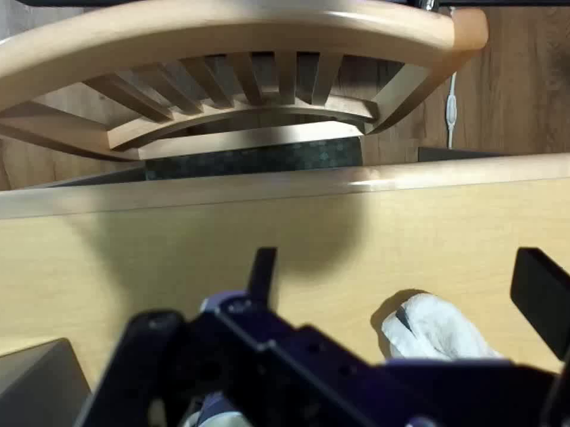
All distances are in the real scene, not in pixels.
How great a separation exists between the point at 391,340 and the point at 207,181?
0.829 ft

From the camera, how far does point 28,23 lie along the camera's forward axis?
3.901 ft

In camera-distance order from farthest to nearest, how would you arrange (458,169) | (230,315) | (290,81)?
(290,81) > (458,169) > (230,315)

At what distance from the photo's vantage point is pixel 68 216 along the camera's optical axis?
0.466 metres

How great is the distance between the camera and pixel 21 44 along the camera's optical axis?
1.126 ft

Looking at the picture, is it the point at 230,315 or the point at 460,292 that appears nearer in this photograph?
the point at 230,315

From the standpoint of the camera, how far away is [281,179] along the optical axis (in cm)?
46.3

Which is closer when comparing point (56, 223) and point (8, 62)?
point (8, 62)

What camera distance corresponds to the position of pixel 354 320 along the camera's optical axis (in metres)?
0.493

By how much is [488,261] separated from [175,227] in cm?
34.9

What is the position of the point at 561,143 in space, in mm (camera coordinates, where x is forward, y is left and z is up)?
(1236, -816, 208)

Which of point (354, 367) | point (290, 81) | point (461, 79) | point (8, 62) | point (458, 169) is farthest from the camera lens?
point (461, 79)

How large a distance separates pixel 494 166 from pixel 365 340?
9.54 inches

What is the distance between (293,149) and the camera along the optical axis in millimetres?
823

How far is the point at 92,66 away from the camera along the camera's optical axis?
0.367 meters

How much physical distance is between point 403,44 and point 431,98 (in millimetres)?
962

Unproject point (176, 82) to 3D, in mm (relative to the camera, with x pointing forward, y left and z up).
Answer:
(583, 141, 172)

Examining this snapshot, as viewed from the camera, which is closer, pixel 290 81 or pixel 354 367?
pixel 354 367

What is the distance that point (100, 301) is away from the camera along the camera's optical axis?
483mm

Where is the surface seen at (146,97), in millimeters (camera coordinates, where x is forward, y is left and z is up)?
(558, 171, 145)

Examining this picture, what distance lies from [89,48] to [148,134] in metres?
0.341

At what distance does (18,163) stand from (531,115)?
1.459 m

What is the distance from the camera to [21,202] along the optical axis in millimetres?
463
